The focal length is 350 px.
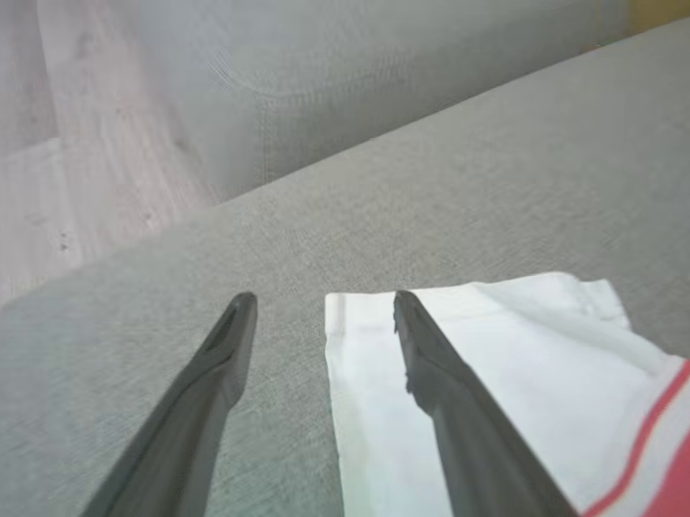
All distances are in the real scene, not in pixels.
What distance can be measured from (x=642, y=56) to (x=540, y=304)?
10.60 inches

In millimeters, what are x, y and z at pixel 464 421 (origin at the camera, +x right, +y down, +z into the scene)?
(23, 32, 68)

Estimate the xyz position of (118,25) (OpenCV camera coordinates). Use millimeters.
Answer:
(-679, -705, 1017)

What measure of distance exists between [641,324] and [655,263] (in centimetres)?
3.7

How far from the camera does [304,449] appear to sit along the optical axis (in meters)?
0.133

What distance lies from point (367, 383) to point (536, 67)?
0.446 m

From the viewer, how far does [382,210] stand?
0.203m

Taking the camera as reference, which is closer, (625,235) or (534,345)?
(534,345)

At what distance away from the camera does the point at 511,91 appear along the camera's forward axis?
0.873ft

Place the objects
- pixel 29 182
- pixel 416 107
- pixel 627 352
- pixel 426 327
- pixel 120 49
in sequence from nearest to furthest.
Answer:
pixel 426 327, pixel 627 352, pixel 416 107, pixel 29 182, pixel 120 49

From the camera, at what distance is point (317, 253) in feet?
0.612

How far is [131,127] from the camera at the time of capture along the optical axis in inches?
31.23

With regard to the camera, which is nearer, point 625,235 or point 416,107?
point 625,235

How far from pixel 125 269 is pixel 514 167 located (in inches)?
9.23

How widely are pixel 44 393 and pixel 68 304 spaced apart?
1.96 inches

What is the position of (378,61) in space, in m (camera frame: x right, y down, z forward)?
(0.031, -0.187, 0.340)

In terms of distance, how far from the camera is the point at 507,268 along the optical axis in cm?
17.6

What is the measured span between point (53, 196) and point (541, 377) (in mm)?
897

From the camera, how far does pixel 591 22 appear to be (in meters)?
0.442

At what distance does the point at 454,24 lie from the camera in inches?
14.35

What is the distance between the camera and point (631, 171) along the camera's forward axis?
21.0 cm

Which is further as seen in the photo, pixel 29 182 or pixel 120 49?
pixel 120 49

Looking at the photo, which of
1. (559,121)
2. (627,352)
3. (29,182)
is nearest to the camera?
(627,352)
